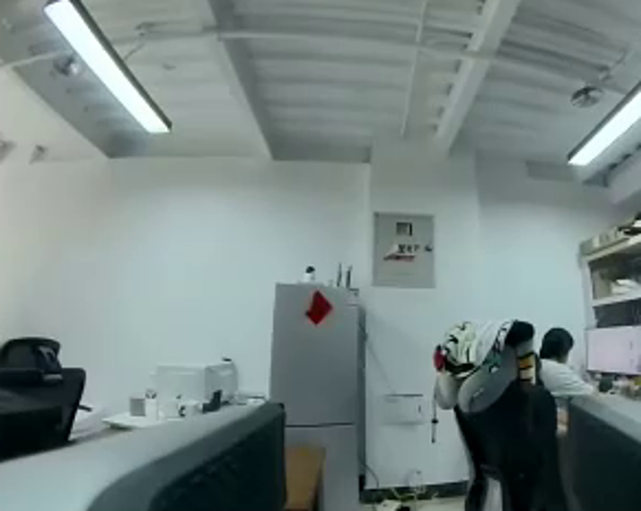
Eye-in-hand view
**Question:** how far away is the table @ (302, 483) from the camera in this shot
**Answer:** 0.96 m.

**Question:** For pixel (261, 104) and pixel (307, 461), how much farther from the camera is the first?
**Answer:** 1.26 m.

**Question:** Pixel (349, 227) is it farther from camera than pixel (430, 311)? Answer yes or no.
**Answer:** Yes.

**Question:** how far away is pixel (518, 245) from the camera in this shot
**Answer:** 2.49 m.

